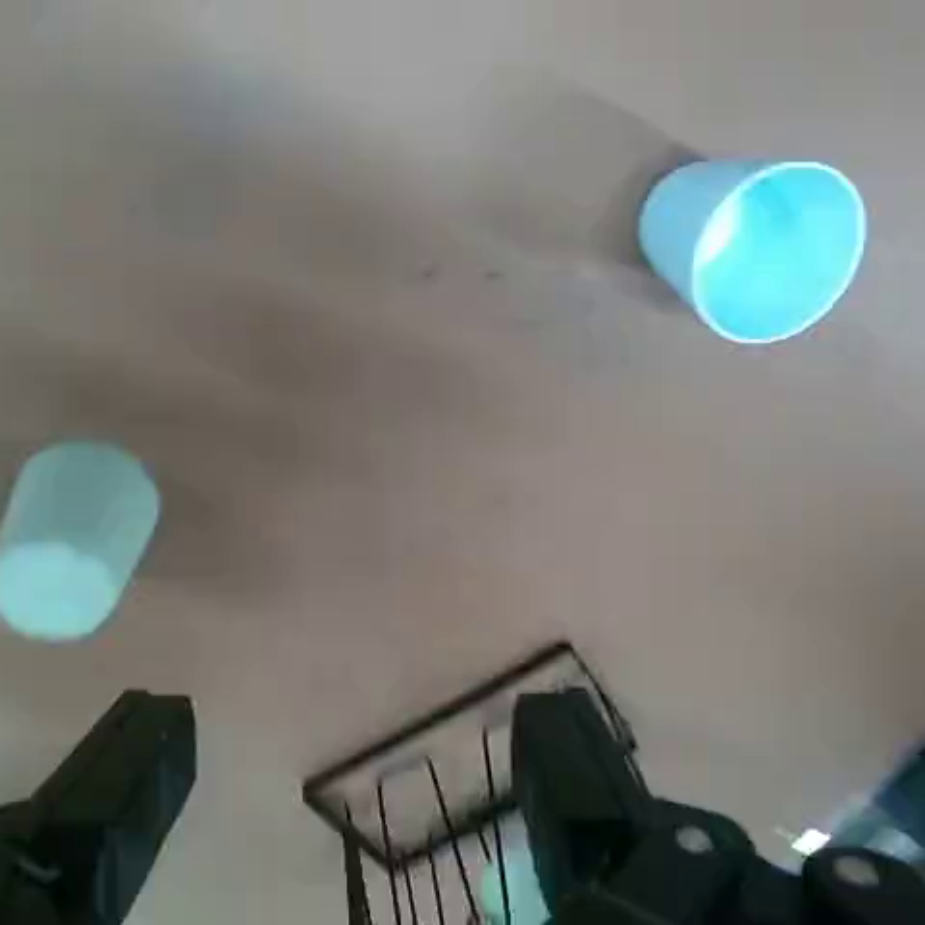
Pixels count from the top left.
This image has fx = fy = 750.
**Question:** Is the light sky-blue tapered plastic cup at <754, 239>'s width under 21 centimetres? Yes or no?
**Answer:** yes

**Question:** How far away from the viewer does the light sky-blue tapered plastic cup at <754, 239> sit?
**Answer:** around 36.8 centimetres

